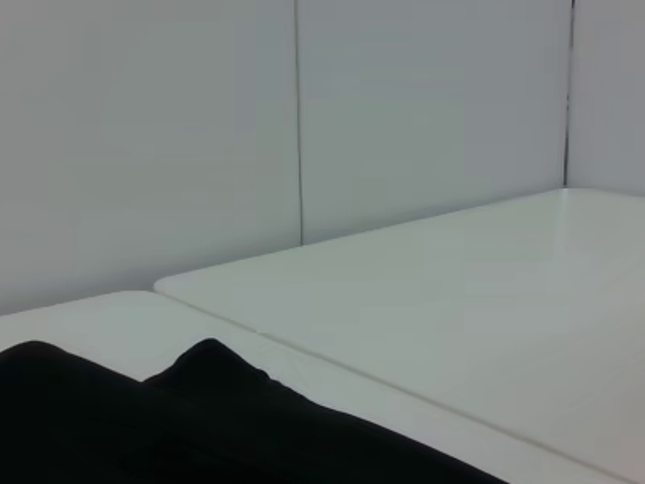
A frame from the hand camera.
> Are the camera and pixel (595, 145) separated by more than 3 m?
no
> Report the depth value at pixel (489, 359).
65.7 cm
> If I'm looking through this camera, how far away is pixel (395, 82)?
102.3 cm
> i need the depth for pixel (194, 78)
87.4 cm
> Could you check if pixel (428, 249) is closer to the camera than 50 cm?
no
